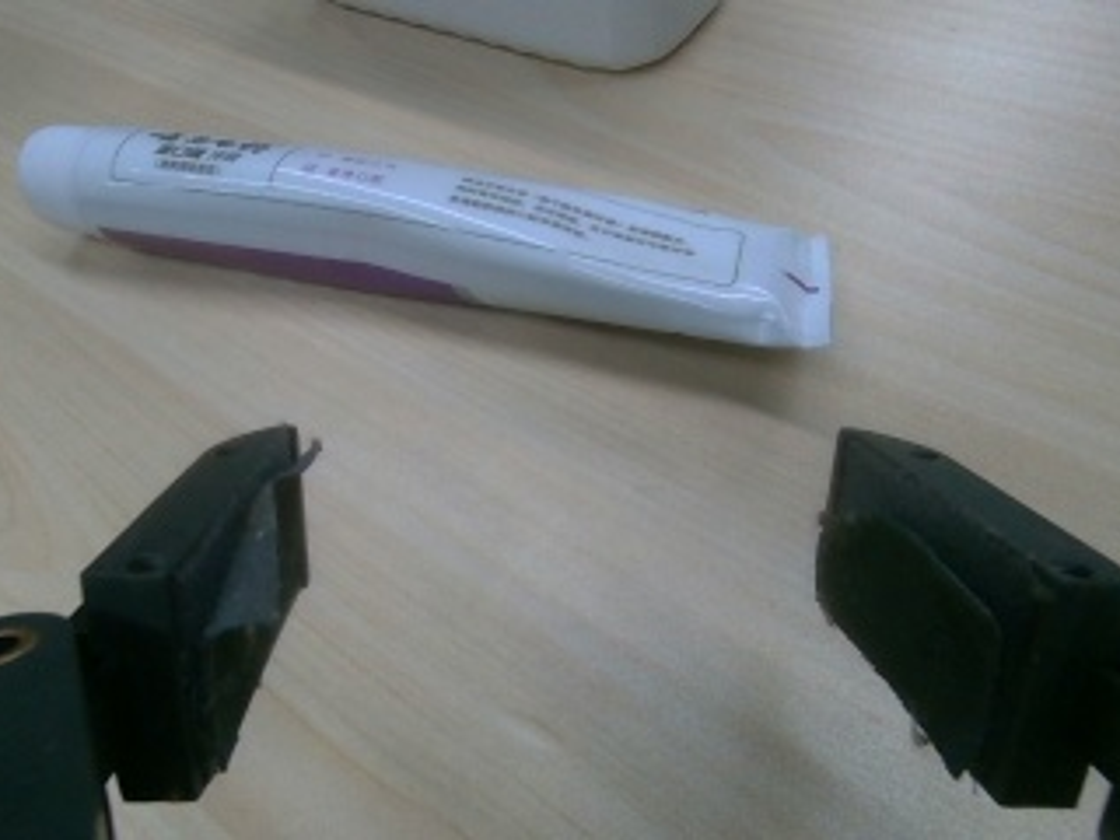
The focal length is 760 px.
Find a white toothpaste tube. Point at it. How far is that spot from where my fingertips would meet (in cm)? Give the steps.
Where the fingertips would meet: pixel (552, 464), depth ≈ 11.2 cm
White toothpaste tube: pixel (386, 225), depth ≈ 16.7 cm
Ahead = object depth − fingertip depth = 16.7 − 11.2 = 5.5 cm
Right of the fingertips ≈ -3.2 cm
Down from the fingertips ≈ -4.9 cm
Total distance = √(ahead² + right² + down²) = √(5.5² + (-3.2)² + (-4.9)²) = 8.0 cm
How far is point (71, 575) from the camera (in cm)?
15.5
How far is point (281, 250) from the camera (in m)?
0.18
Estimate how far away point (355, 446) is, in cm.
16.5
